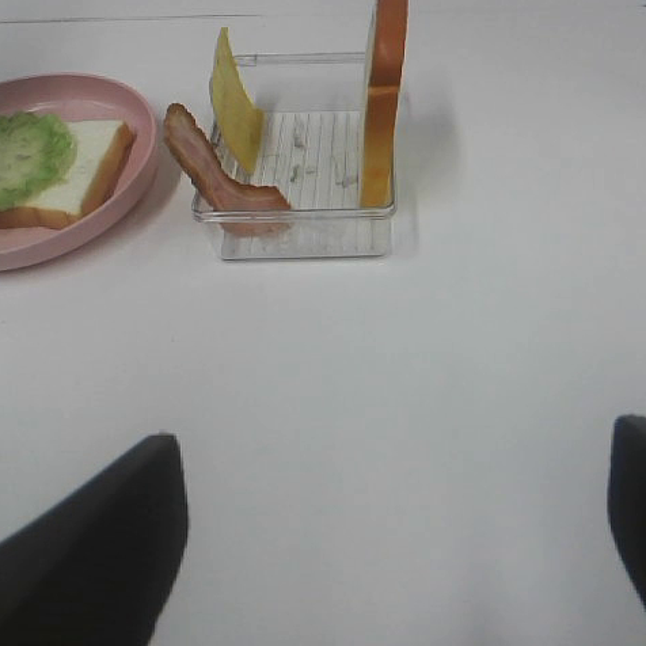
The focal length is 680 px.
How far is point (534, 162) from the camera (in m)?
0.535
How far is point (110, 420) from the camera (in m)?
0.396
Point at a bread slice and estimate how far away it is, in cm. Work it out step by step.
Location: (105, 140)
Endpoints: (22, 227), (124, 124)
Size in the image = √((124 - 22)² + (227 - 124)²) = 145 px
Physical size ≈ 11.2 cm
Depth = focal length · physical size / size in the image = 680 · 11.2 / 145 = 52.5 cm
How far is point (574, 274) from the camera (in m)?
0.459
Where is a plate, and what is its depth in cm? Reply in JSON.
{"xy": [78, 97], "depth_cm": 57.7}
